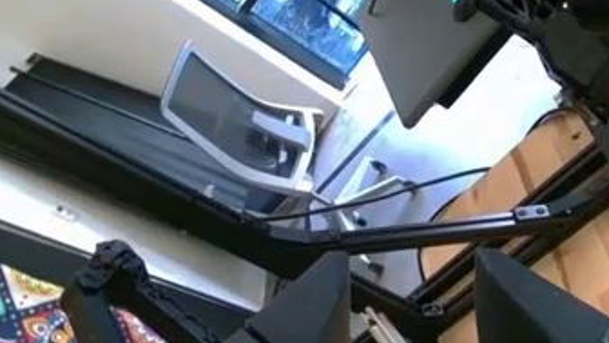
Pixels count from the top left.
The camera is separated from the point at [162, 131] by 362 cm.
Straight-line distance, the point at [162, 131] to the point at [66, 113]: 53 cm.
In camera coordinates, the point at [169, 28] has a depth of 360 cm.
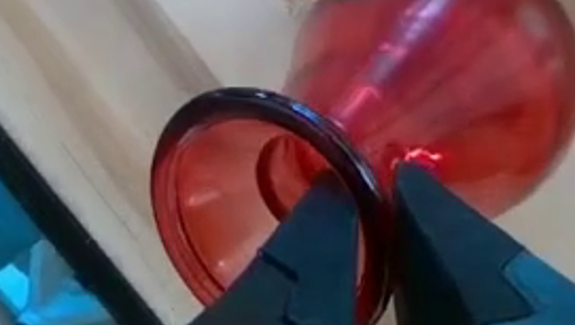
The camera is separated from the point at [219, 181] by 11 cm.
Straight-line distance, the point at [162, 39] to the point at [219, 181]: 13 cm.
In camera coordinates, the point at [423, 35] has a depth of 13 cm.
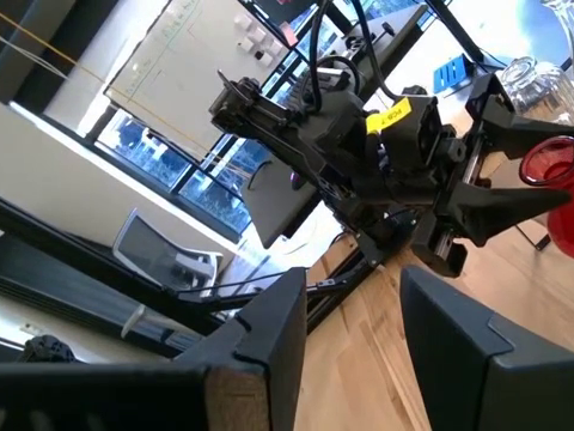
The camera is separated from the point at [47, 97] by 340 cm.
Straight-line distance, the point at [36, 326] to the point at [47, 97]: 187 cm.
In camera coordinates, the point at [514, 208] has a depth of 27 cm.
